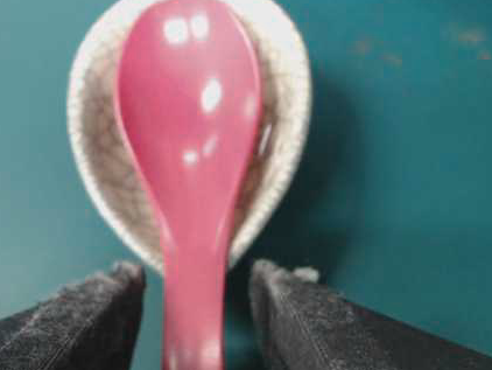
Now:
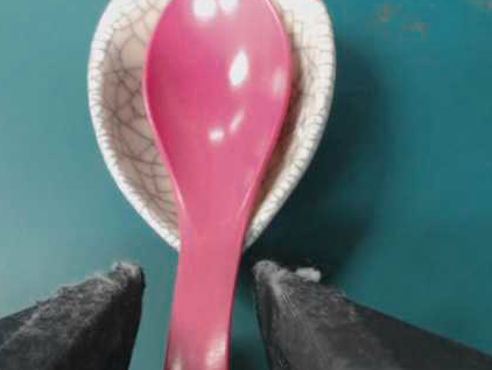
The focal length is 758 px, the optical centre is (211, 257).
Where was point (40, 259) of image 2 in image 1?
[18, 286]
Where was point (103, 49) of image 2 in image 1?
[82, 77]
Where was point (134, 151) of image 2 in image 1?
[115, 177]
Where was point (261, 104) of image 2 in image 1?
[235, 128]
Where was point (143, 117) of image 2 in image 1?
[122, 143]
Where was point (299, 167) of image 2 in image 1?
[278, 190]
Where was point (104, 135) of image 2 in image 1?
[85, 162]
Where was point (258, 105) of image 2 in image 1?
[232, 129]
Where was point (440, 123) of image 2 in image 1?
[417, 151]
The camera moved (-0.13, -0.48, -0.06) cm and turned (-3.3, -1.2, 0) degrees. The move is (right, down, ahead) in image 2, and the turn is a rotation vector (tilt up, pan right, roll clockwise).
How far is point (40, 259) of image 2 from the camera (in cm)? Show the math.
Match in image 1: (18, 286)
Lens distortion: small
With the camera's turn undone = (18, 286) rotated by (3.3, 1.2, 0) degrees = (35, 242)
Disparity in y = 242 - 259 = -17 px
Pixels from centre = 242 - 257 = -15 px
Depth = (focal length * move down - pixels from centre * move ahead) / disparity = (758 * (-0.48) - (-15) * (-0.06)) / (-17) = (-363.84 - 0.9) / (-17) = -364.74 / (-17) = 21.5 cm
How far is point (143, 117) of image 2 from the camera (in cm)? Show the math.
Match in image 1: (122, 143)
Lens distortion: small
With the camera's turn undone = (122, 143) rotated by (3.3, 1.2, 0) degrees = (137, 98)
Disparity in y = 98 - 117 = -19 px
Pixels from centre = 98 - 257 = -159 px
Depth = (focal length * move down - pixels from centre * move ahead) / disparity = (758 * (-0.48) - (-159) * (-0.06)) / (-19) = (-363.84 - 9.54) / (-19) = -373.38 / (-19) = 19.7 cm
